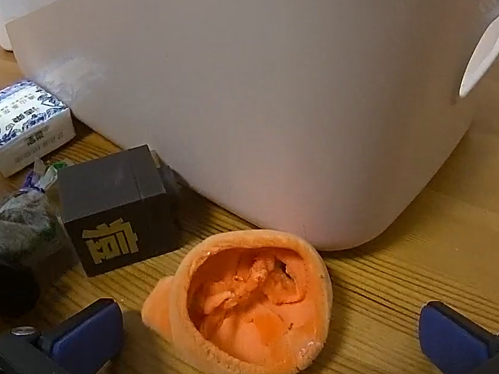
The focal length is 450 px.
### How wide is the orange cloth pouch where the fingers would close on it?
4.9 centimetres

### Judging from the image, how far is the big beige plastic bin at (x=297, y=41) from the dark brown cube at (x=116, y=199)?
8.4 centimetres

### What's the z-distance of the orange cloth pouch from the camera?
13.9 centimetres

